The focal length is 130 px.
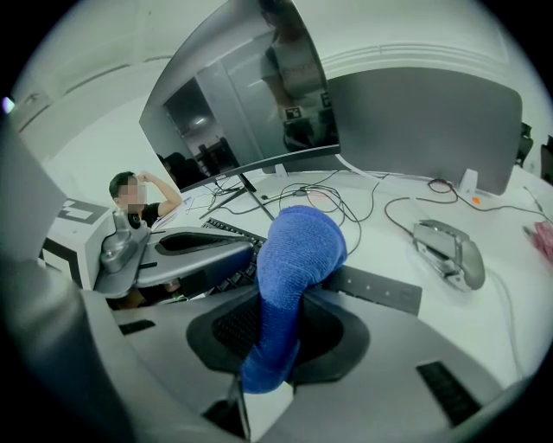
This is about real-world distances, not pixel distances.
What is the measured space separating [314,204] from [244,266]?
0.22m

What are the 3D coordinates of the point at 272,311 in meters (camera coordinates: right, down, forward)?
(-0.004, 0.066, 0.084)

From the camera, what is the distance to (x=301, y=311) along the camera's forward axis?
3.41 inches

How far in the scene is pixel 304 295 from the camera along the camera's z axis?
83 mm

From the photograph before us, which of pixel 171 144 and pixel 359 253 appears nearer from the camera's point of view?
pixel 359 253

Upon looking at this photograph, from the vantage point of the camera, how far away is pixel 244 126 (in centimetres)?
23.3

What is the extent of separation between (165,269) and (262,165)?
0.887ft

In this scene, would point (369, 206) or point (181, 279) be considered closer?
point (181, 279)

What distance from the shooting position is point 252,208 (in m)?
0.36

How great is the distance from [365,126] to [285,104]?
0.19 metres

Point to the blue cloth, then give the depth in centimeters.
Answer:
(289, 285), 8.4 centimeters

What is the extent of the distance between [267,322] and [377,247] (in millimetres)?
170

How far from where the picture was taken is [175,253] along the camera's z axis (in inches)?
3.53

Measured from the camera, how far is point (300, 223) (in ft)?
0.34

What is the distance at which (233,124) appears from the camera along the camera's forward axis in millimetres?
236

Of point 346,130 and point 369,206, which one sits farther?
point 346,130

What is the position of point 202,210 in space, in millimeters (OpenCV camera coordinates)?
(-330, -47, 519)

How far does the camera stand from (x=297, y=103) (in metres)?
0.17
